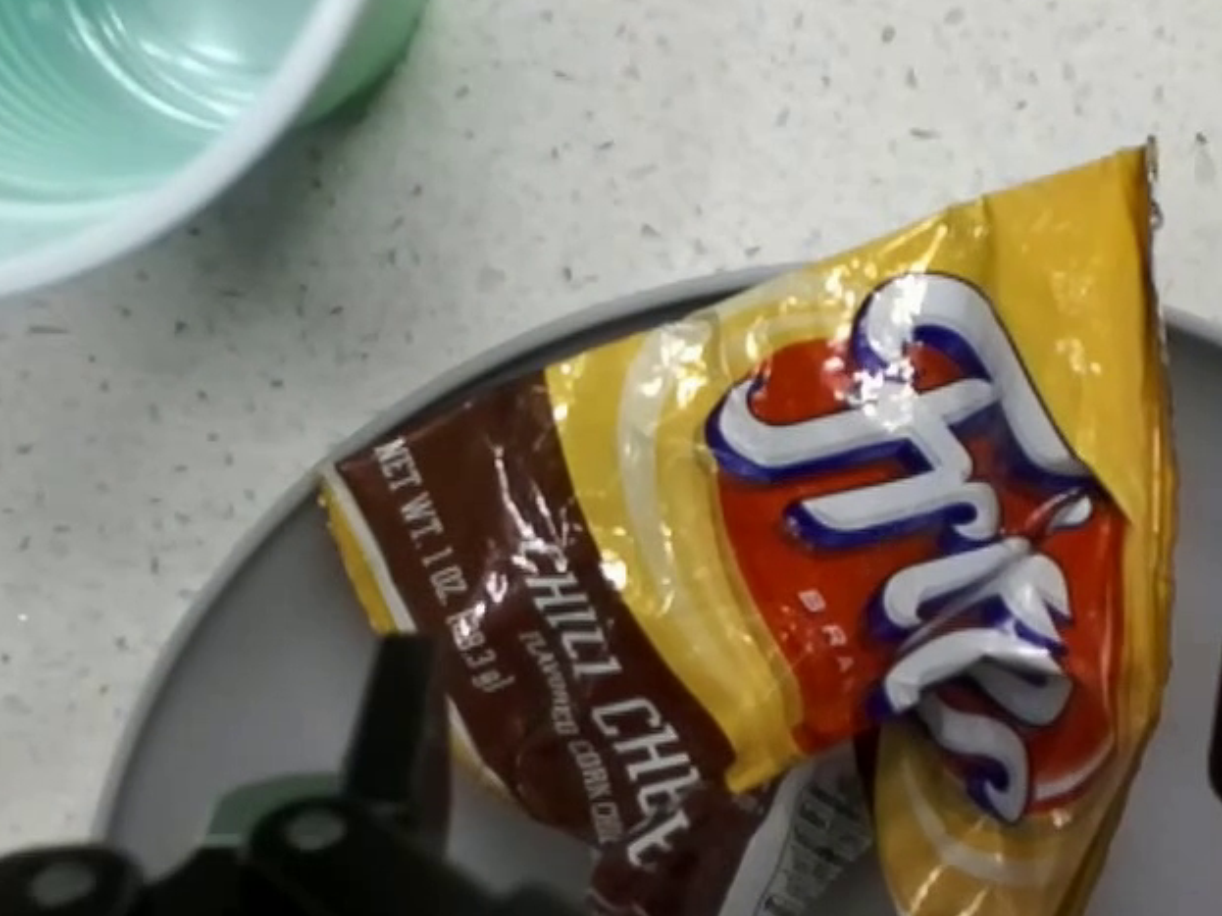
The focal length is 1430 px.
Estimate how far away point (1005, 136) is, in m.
0.22
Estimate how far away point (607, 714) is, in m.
0.22
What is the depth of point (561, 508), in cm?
21.7
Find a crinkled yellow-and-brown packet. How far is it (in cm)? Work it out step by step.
Location: (781, 532)
Edge pixels: (495, 785), (1172, 523)
Size in the image = √((1172 − 495)² + (785 − 523)²) = 726 px
Real size ≈ 10.9 cm
Distance = focal length × real size ÷ size in the image = 1430 × 10.9 ÷ 726 = 21.5 cm
